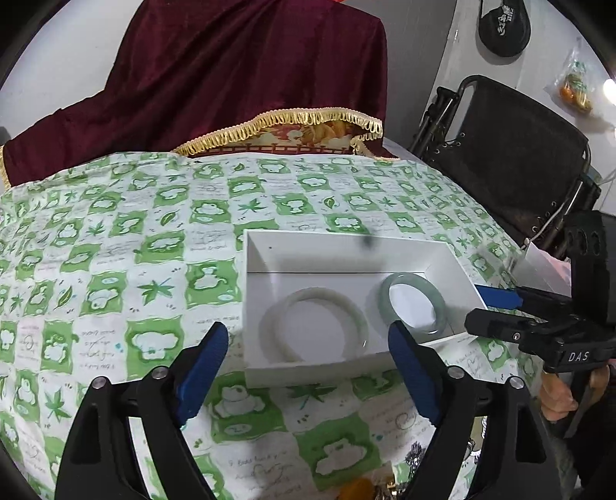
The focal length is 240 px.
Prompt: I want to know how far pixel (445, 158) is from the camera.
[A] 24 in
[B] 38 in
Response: A

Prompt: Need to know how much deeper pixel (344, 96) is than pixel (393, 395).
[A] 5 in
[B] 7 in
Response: B

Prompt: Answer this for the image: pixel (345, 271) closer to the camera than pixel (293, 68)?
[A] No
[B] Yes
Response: B

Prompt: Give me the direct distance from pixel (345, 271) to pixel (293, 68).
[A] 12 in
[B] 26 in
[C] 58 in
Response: A

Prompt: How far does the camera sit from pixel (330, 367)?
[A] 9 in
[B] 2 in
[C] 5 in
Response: C

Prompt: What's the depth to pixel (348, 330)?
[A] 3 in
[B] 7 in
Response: B

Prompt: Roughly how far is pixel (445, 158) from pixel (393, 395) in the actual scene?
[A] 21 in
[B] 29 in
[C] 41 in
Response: B

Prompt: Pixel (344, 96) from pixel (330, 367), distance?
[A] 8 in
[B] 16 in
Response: B

